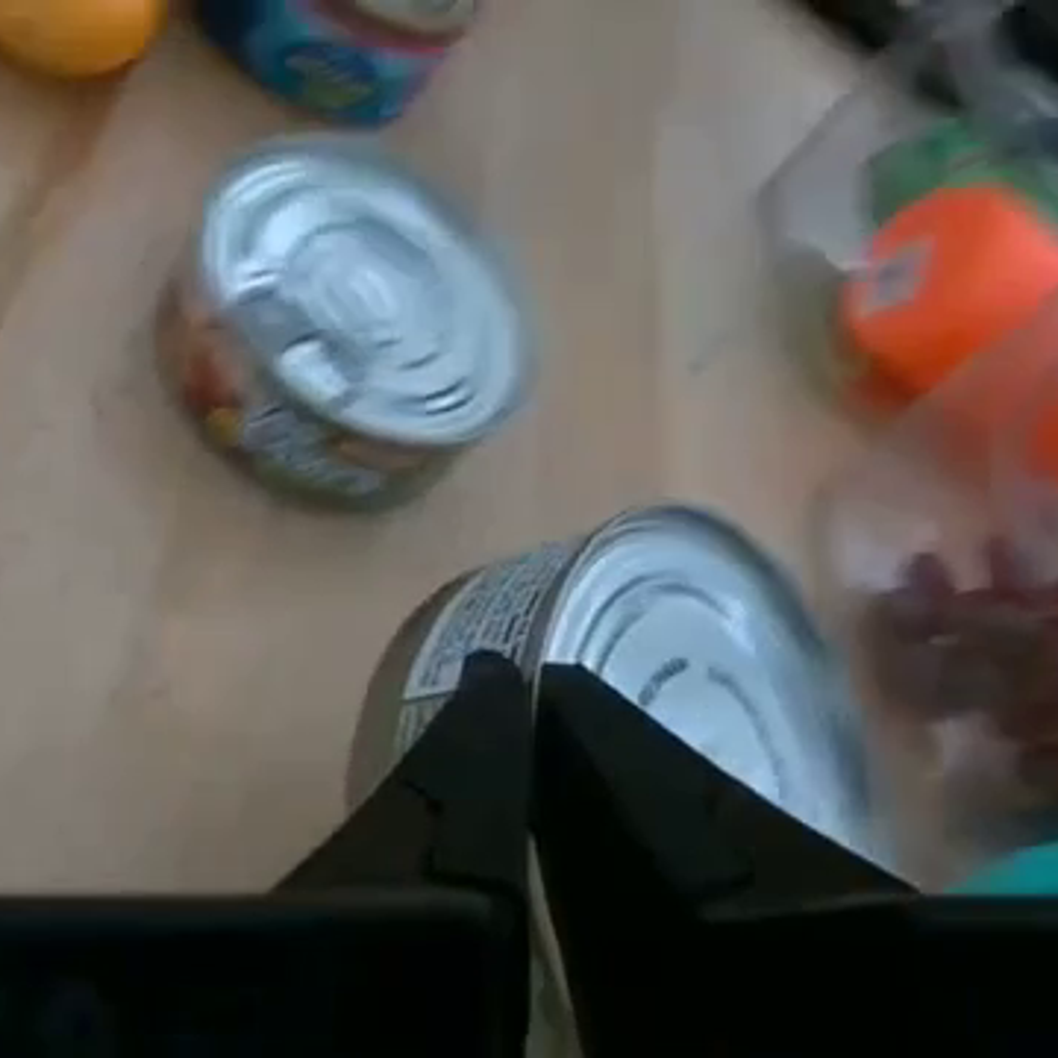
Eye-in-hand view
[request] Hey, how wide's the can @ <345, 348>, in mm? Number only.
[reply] 74
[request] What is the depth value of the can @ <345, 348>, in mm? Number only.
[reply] 204
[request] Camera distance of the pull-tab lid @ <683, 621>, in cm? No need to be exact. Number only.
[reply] 14
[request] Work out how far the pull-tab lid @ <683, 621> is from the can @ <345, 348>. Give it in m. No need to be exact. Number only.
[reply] 0.10
